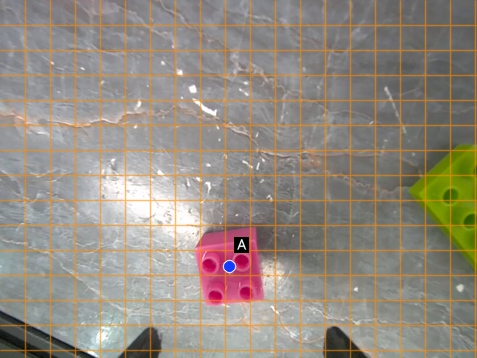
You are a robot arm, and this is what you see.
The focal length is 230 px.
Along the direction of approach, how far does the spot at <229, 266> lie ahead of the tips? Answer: 1.1 inches
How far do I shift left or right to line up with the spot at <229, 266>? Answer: left 0.3 inches
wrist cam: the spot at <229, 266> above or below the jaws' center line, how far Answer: up 0.4 inches
